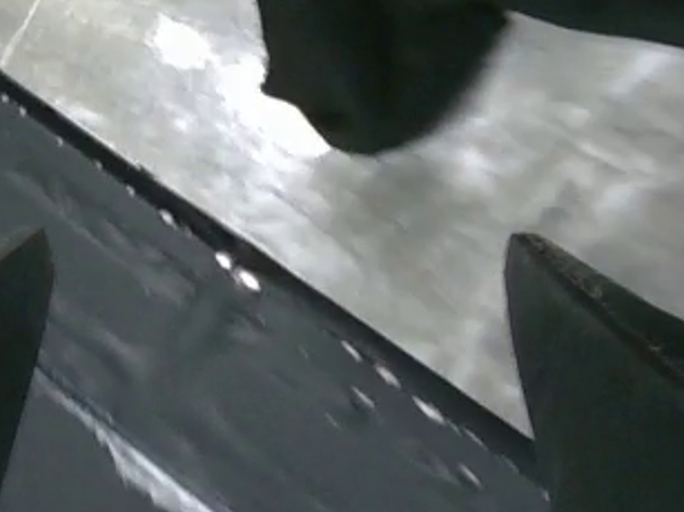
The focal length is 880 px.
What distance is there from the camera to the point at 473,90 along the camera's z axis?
209 mm

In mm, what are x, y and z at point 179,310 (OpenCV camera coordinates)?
(-44, 15, 240)

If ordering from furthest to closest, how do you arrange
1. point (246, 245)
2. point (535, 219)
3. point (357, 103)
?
point (246, 245) → point (535, 219) → point (357, 103)

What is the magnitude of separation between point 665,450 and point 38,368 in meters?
0.201

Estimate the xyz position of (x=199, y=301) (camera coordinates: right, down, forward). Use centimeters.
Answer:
(-3.9, 1.2, 23.8)

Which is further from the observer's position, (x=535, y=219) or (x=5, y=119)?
(x=5, y=119)

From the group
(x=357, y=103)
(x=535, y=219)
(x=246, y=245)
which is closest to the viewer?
(x=357, y=103)

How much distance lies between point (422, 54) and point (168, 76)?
76 millimetres

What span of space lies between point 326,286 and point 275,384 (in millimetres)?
30

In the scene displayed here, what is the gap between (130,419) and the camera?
0.820ft

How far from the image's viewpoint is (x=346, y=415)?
9.20 inches

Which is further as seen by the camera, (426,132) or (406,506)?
(406,506)

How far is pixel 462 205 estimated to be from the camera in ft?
0.709

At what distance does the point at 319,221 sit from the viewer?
227mm

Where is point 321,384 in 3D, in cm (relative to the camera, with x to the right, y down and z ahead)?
(-0.5, 3.3, 23.4)

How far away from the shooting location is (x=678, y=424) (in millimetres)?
87

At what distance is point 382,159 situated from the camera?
21.9 cm

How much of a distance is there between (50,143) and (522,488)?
0.509ft

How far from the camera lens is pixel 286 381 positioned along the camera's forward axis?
9.29 inches

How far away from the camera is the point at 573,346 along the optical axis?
0.120 meters

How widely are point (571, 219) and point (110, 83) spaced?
4.97 inches

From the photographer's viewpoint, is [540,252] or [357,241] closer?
[540,252]

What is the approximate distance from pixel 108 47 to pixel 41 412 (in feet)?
0.350
